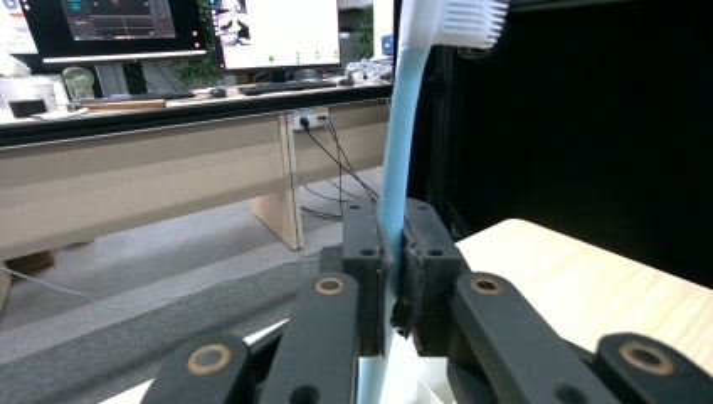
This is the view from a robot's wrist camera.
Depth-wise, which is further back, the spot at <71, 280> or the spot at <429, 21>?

The spot at <71, 280>

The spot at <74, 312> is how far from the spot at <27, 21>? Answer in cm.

Roughly 109.4 centimeters

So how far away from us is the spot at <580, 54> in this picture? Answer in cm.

Roughly 95.7 centimeters

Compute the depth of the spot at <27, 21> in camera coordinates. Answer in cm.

Roughly 133.1 centimeters

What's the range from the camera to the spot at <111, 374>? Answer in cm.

Roughly 112.6 centimeters

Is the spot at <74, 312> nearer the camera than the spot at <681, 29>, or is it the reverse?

The spot at <681, 29>

